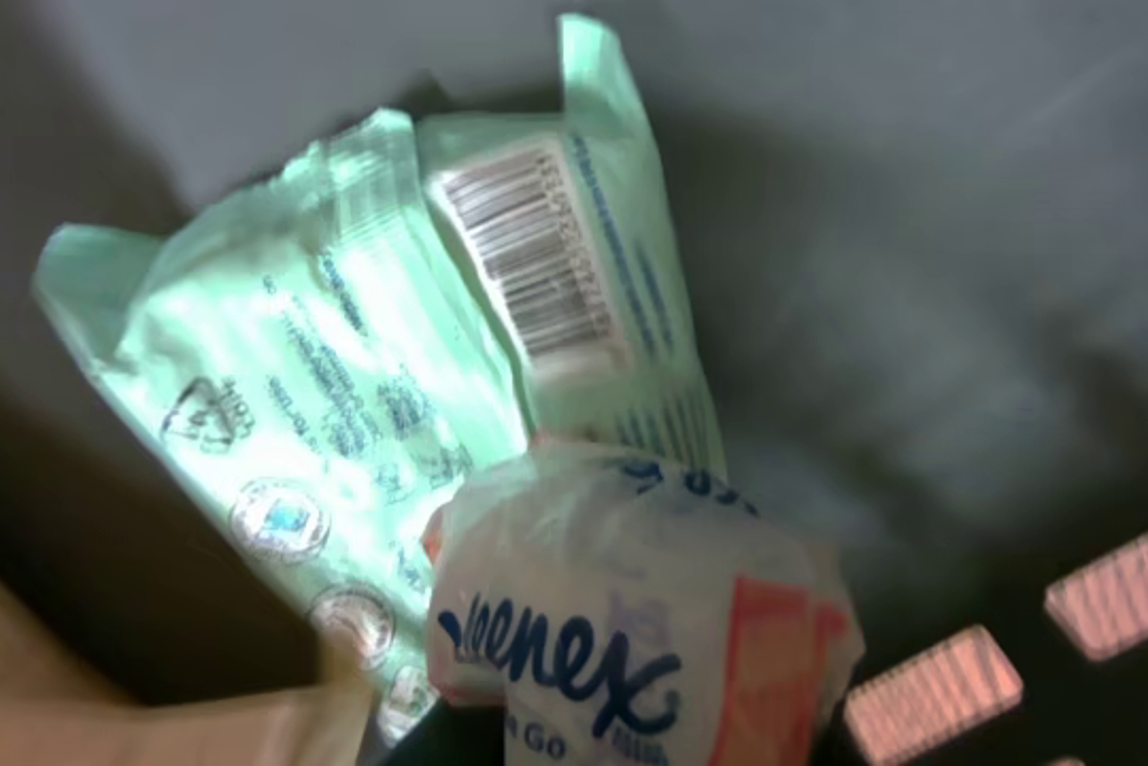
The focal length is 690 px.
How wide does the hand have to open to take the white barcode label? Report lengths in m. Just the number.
0.014
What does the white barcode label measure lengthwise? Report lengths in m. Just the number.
0.027
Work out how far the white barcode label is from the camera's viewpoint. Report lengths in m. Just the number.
0.083
